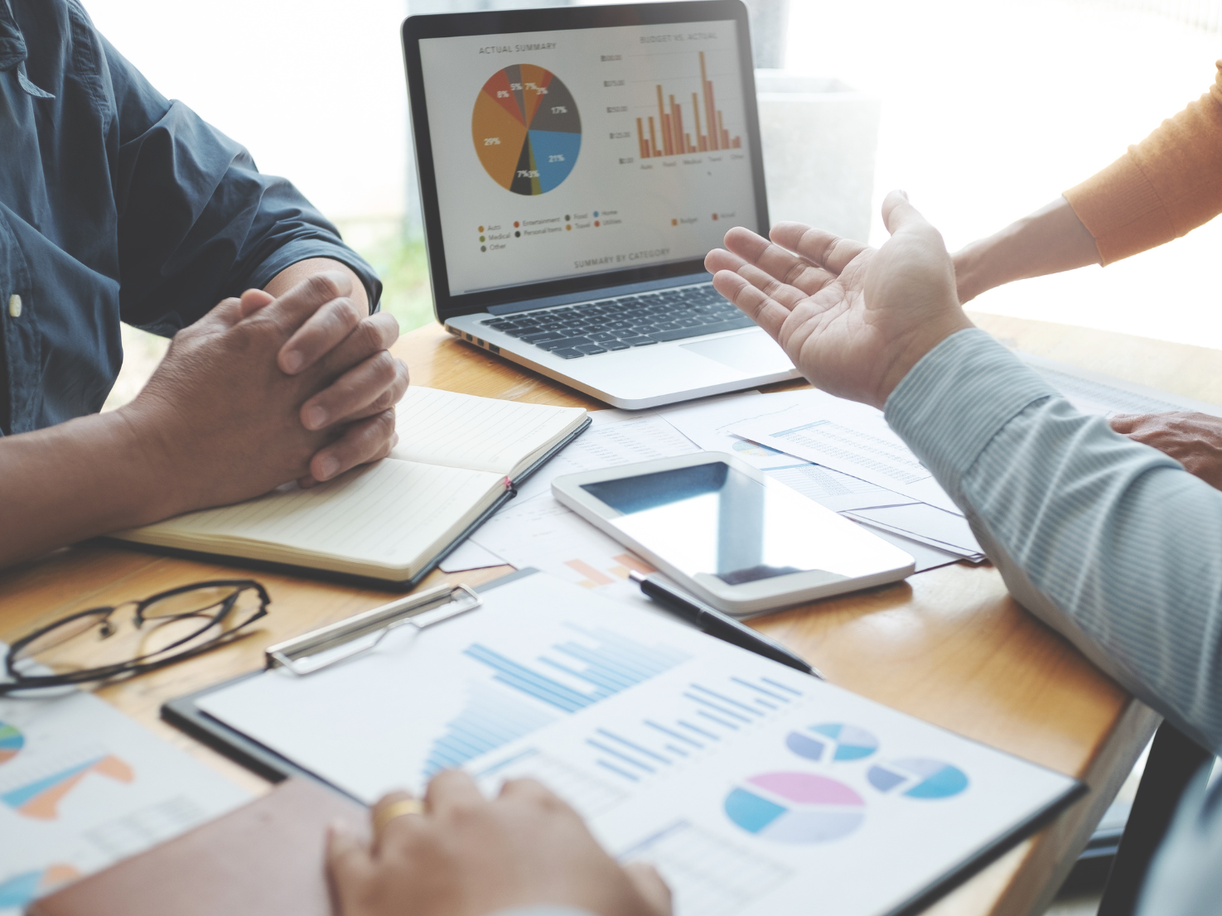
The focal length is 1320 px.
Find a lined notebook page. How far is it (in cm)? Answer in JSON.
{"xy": [342, 516], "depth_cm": 73.7}
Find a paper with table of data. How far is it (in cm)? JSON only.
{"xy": [669, 770], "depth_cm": 53.6}
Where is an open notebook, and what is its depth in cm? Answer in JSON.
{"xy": [388, 494], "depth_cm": 76.9}
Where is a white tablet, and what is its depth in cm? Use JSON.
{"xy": [730, 531], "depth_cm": 72.8}
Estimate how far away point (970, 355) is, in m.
0.691
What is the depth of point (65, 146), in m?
0.972
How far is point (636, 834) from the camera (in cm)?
50.5
